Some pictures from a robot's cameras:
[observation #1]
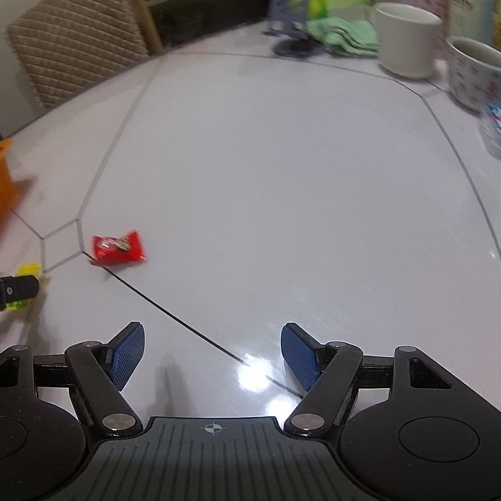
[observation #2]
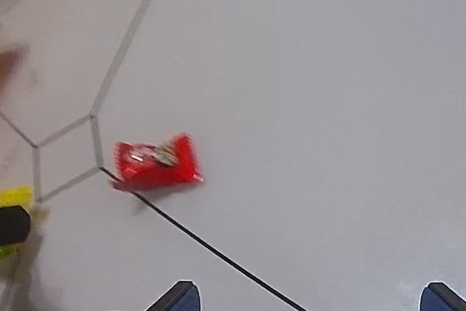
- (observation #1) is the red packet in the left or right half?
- left
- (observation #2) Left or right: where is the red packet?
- left
